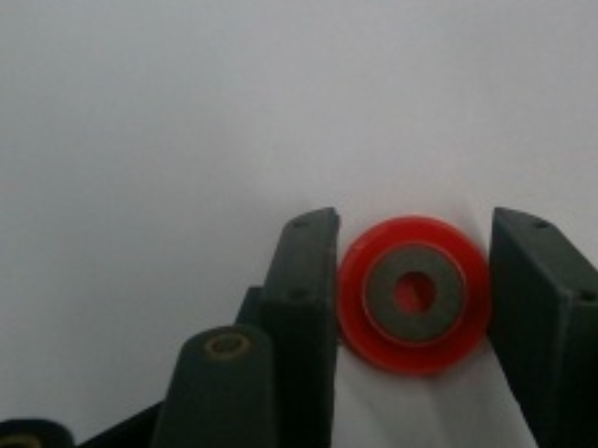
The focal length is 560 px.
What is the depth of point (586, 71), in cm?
12.4
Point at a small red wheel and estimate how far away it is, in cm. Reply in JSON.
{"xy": [412, 270], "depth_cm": 9.8}
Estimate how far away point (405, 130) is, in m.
0.121
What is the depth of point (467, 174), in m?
0.118
